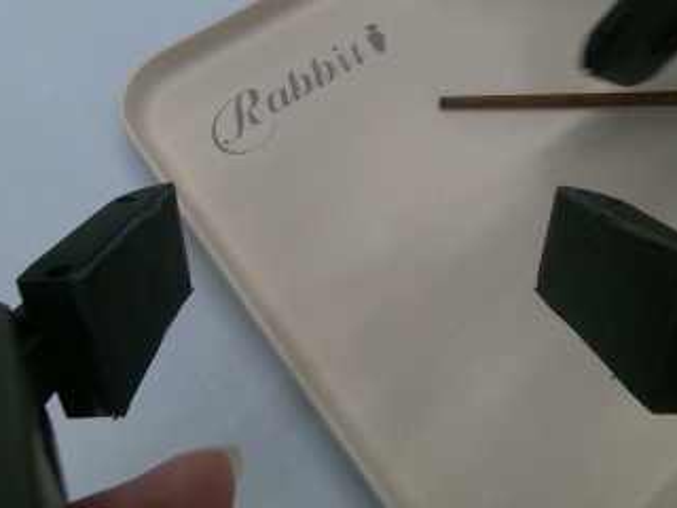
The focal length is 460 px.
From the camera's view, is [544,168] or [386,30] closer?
[544,168]

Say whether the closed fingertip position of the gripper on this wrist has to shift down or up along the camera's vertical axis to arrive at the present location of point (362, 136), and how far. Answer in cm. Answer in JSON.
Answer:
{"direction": "up", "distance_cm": 4.8}

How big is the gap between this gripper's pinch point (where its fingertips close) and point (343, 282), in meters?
0.07

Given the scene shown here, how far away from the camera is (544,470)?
0.487ft

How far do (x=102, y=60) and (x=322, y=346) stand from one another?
0.611 ft

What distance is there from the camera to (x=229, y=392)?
16.3cm

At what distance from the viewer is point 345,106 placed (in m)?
0.21

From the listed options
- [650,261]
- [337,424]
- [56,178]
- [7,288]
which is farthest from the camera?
[56,178]

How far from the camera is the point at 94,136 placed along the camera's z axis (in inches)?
8.34

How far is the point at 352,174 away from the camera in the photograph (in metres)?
0.20

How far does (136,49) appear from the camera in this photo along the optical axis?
23.5 centimetres

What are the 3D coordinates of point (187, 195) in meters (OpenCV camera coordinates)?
(-0.064, -0.025, 0.195)

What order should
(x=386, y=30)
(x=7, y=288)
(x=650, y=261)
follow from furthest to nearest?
(x=386, y=30)
(x=7, y=288)
(x=650, y=261)

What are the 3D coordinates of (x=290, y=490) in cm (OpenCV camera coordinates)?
(-1.6, 7.7, 14.9)

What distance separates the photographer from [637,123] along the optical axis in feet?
0.67

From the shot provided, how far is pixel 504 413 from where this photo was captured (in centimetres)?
15.6

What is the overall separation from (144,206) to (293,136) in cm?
12.6

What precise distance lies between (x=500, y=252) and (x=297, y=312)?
83 mm

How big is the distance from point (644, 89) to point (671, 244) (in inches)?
7.11

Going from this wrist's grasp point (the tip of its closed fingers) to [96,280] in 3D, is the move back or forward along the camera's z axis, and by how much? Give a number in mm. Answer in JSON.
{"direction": "back", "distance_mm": 37}

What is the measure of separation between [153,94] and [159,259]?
0.515ft

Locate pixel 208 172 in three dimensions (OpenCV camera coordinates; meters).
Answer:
(-0.056, -0.035, 0.199)

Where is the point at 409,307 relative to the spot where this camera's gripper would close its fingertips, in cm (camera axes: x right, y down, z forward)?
(2.2, 2.5, 6.5)

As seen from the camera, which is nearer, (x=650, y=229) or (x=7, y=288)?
(x=650, y=229)

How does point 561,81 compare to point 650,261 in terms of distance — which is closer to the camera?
point 650,261

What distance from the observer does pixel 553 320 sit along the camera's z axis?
0.17 metres

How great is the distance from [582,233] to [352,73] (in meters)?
0.16
